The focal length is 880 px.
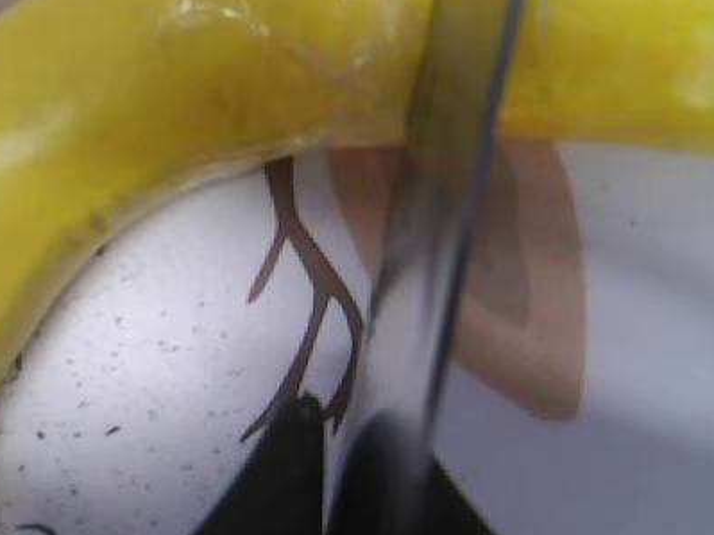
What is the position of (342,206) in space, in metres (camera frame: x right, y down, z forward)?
(-0.002, -0.009, 0.129)

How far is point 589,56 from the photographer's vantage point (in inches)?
4.10

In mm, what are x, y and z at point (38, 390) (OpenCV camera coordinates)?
(-46, 18, 127)

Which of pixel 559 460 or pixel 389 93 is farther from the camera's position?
pixel 559 460

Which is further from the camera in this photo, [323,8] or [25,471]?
[25,471]

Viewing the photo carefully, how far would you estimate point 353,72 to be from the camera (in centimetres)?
10.3

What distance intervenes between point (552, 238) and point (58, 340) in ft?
0.244

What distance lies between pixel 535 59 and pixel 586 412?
5.7 centimetres

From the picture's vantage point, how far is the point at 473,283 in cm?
13.1

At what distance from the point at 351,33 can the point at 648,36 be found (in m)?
0.035

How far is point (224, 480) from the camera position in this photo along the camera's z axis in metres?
0.130

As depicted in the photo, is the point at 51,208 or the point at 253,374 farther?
the point at 253,374

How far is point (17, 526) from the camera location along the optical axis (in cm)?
12.8

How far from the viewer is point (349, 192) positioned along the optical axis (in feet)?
0.422

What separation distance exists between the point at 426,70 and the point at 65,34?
0.042m

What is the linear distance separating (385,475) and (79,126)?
0.052 meters

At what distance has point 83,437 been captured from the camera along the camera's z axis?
0.128 m

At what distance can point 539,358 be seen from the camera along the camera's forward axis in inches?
5.27

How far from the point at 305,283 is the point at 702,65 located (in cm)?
6.0

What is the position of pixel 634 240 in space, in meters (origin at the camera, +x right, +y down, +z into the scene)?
(0.042, -0.004, 0.134)

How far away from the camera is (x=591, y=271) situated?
13.4 centimetres
